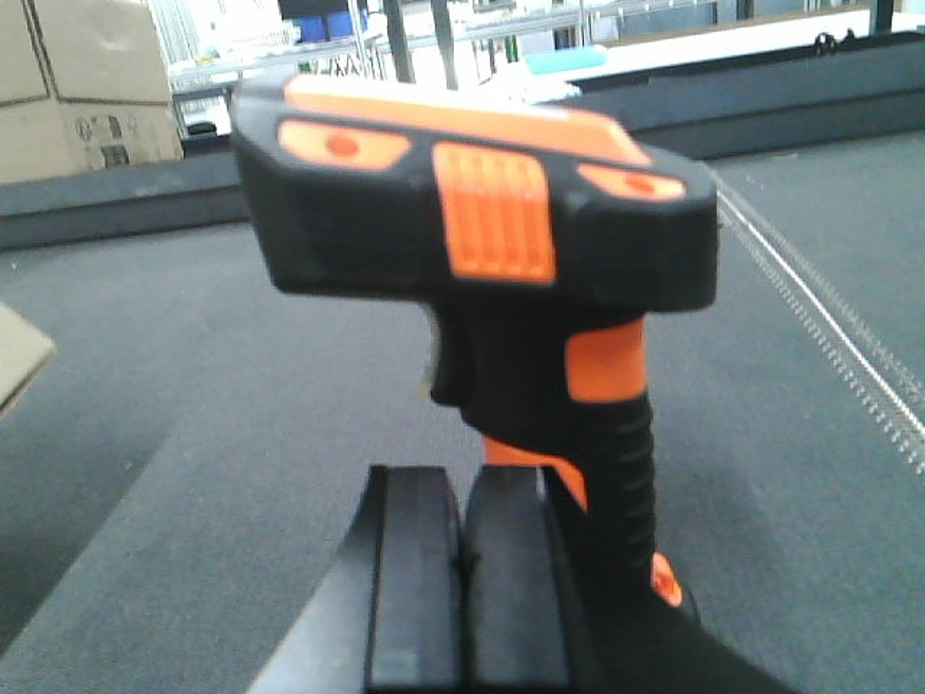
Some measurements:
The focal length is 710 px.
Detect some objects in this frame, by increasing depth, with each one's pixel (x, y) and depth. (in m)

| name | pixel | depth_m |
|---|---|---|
| orange black handheld scanner | [539, 242] | 0.136 |
| brown cardboard box | [84, 86] | 0.862 |

